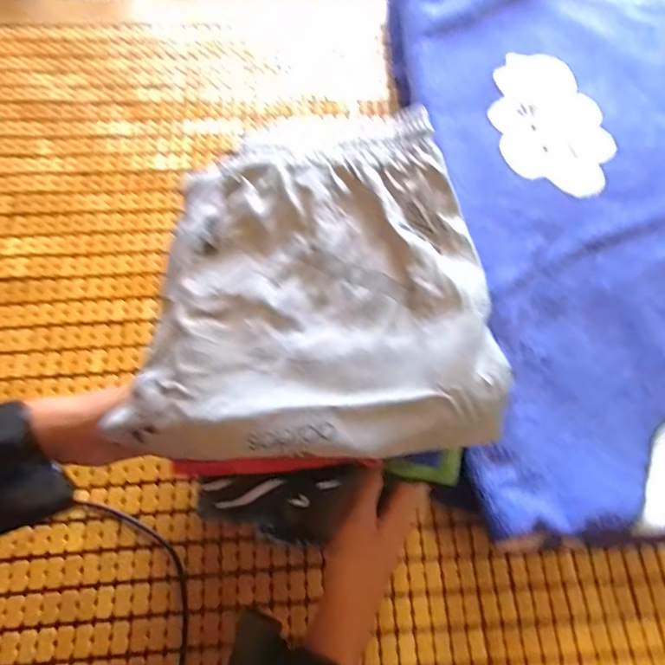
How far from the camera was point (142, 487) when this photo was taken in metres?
0.555

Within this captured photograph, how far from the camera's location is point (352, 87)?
80.9cm

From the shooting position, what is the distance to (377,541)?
40.1 centimetres

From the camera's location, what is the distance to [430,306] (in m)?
0.331

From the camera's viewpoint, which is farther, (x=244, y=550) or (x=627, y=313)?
(x=627, y=313)

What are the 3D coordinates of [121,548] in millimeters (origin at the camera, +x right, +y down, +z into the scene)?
(-227, 232, 534)

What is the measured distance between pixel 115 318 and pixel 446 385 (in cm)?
47.9

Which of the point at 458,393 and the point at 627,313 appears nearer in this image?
the point at 458,393

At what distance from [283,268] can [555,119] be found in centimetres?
56.0

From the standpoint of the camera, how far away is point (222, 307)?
334mm

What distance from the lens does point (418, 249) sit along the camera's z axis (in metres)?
0.339

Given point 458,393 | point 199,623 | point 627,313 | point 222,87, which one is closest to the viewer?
point 458,393

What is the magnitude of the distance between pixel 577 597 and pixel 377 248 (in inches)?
17.54

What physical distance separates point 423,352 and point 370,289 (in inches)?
2.25

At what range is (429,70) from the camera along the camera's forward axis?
0.713m

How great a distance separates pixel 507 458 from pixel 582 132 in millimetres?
482

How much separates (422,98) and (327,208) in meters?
0.420

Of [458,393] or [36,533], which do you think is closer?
[458,393]

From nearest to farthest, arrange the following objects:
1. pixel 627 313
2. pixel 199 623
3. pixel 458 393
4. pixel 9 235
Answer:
pixel 458 393 < pixel 199 623 < pixel 627 313 < pixel 9 235

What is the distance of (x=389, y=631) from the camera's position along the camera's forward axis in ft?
1.680

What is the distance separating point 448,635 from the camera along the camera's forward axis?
1.675ft

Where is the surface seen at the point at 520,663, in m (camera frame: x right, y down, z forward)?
(0.191, 0.336, 0.504)

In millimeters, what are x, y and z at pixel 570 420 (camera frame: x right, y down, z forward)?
(262, 97, 548)
